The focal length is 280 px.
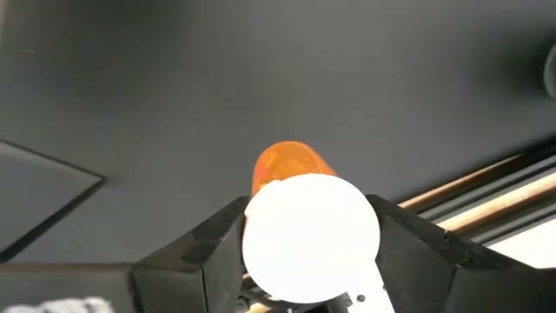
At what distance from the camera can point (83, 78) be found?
0.225 meters

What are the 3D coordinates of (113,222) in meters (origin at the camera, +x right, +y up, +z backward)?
(-0.159, -0.062, -0.267)

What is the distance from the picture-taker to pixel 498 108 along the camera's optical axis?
0.852 feet

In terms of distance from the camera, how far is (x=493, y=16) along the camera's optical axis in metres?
0.234

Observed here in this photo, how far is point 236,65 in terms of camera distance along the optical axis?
0.231 metres

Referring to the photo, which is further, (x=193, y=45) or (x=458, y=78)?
(x=458, y=78)

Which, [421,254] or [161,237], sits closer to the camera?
[421,254]

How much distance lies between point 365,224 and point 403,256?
0.015 metres

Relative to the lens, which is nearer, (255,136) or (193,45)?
(193,45)

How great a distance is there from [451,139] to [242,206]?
0.817 feet

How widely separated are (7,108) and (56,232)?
0.388 feet

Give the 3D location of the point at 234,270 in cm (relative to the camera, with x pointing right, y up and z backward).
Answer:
(-1.3, -3.3, -8.2)

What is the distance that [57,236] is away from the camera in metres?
0.266

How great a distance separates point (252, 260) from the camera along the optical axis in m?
0.087

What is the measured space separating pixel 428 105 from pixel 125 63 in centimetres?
26.3

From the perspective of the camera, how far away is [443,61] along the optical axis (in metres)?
0.243

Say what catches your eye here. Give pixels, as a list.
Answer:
- orange bottle (287, 165)

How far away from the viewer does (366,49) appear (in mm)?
235
